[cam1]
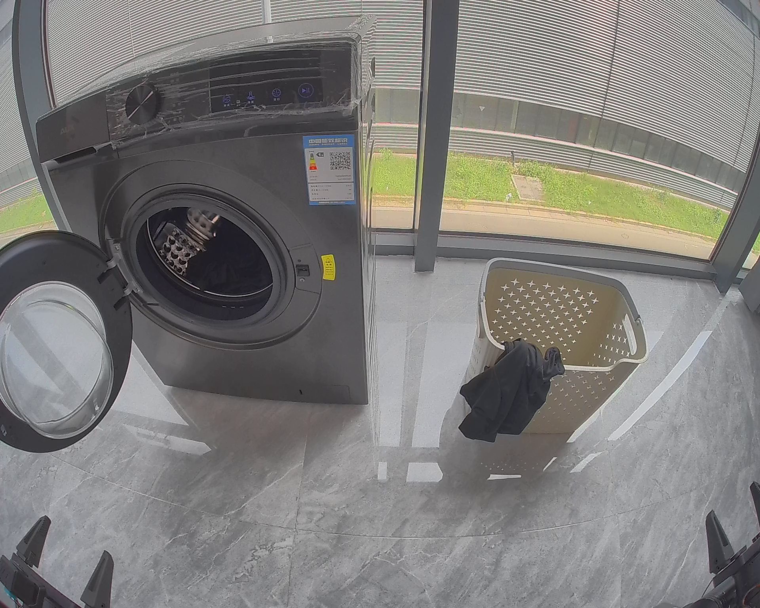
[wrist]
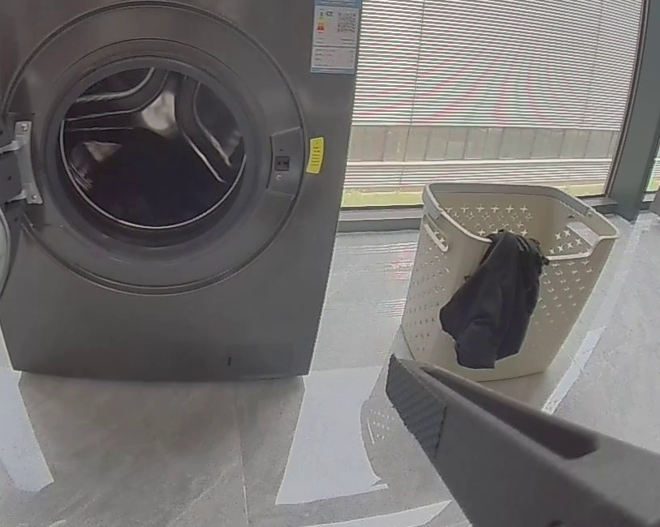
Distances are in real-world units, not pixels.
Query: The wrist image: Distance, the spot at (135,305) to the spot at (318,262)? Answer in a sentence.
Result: That's roughly 31.7 cm.
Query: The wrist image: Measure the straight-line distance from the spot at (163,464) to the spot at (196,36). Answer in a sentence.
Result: It comes to 68.1 cm.
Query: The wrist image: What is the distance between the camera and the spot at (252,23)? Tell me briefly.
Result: Approximately 48.4 cm.
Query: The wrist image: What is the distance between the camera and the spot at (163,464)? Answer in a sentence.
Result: Its depth is about 67.0 cm.
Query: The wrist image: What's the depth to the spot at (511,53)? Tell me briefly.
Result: 136.0 cm from the camera.
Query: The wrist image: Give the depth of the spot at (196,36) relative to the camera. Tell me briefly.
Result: 47.3 cm, roughly.
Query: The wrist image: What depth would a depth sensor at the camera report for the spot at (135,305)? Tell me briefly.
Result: Estimated at 67.1 cm.
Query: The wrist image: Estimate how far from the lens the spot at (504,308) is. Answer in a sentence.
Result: The spot at (504,308) sits about 72.9 cm away.
